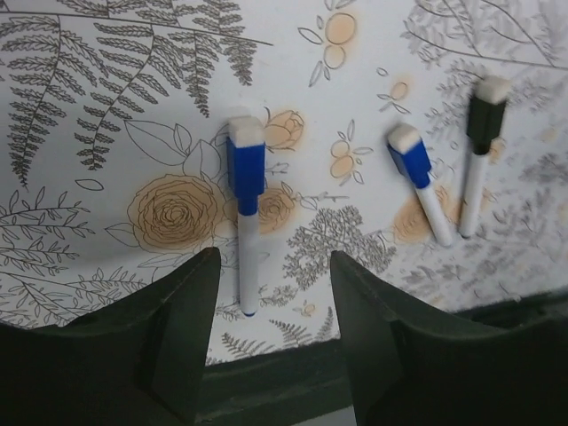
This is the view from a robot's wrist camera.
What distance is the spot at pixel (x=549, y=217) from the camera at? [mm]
284
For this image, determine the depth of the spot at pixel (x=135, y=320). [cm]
7.3
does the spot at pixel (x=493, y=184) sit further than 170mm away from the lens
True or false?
true
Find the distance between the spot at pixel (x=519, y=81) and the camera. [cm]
18.1
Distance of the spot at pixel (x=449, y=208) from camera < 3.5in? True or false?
false
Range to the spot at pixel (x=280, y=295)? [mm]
205
